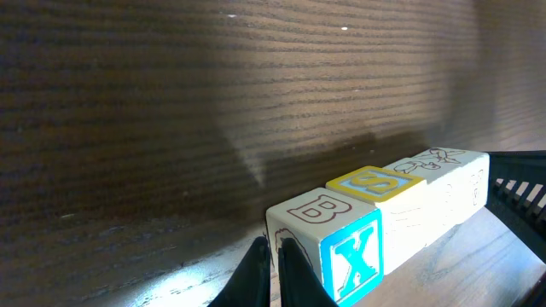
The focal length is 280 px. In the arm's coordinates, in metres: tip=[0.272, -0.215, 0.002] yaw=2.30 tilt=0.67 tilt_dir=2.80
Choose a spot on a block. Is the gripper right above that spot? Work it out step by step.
Block: at (387, 188)
Spot straight below the gripper: (252, 237)
Offset right in the image ~ 0.044 m
Offset up in the image ~ 0.019 m
Image right, in the arm's axes = (cos(yaw), sin(yaw)) = (cos(2.30), sin(2.30)) = (-0.666, 0.746)
Image up, in the arm's axes = (-sin(yaw), cos(yaw)) = (-0.746, -0.666)
Move = offset right * image right + offset up * image up = 0.044 * (-0.666, 0.746) + 0.019 * (-0.746, -0.666) = (-0.043, 0.020) m
Target = tip + move = (0.272, -0.215) + (-0.043, 0.020) = (0.229, -0.195) m
Distance to move = sqrt((-0.043)**2 + 0.020**2) = 0.047 m
Lined up (within 0.02 m)? 0.047 >= 0.02, so no
